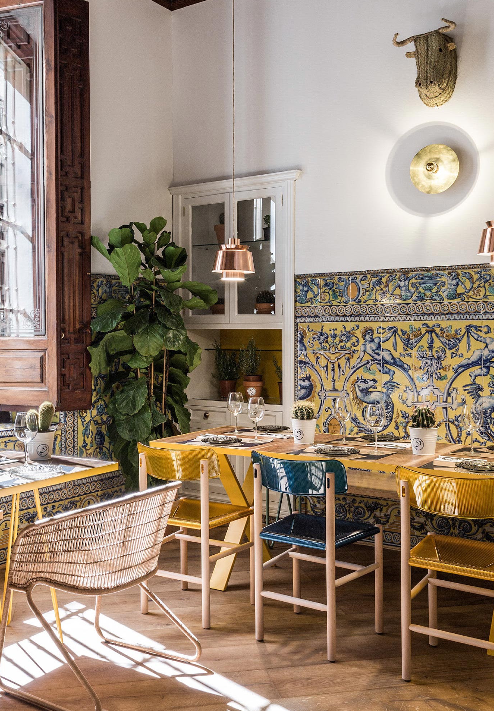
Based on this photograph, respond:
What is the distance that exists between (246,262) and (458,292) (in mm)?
1413

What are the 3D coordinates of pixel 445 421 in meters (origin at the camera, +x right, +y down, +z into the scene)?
(1.25, 0.41, 4.73)

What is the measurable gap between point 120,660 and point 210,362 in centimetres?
299

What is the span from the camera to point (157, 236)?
569cm

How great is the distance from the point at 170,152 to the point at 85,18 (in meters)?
1.43

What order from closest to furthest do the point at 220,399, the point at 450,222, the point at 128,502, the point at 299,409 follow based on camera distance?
1. the point at 128,502
2. the point at 299,409
3. the point at 450,222
4. the point at 220,399

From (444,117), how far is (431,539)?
2689mm

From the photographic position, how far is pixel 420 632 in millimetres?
3091

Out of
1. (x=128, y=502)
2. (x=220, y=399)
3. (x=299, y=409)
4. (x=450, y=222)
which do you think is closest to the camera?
(x=128, y=502)

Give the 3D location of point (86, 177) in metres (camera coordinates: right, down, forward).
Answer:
(-1.06, -1.18, 4.78)

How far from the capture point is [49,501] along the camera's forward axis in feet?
15.8

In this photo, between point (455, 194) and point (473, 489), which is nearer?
point (473, 489)

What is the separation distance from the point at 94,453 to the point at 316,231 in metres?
2.21

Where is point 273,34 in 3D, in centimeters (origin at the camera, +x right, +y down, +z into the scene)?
(20, -237, 538)

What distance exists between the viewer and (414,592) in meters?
3.21

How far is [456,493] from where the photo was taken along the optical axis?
2940 millimetres

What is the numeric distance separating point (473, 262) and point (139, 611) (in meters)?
2.82

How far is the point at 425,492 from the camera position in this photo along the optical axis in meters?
3.01

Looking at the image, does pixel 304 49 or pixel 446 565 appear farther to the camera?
pixel 304 49

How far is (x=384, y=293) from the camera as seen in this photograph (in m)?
4.90

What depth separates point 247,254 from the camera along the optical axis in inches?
163

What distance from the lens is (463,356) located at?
15.1 ft

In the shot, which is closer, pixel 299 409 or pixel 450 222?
pixel 299 409
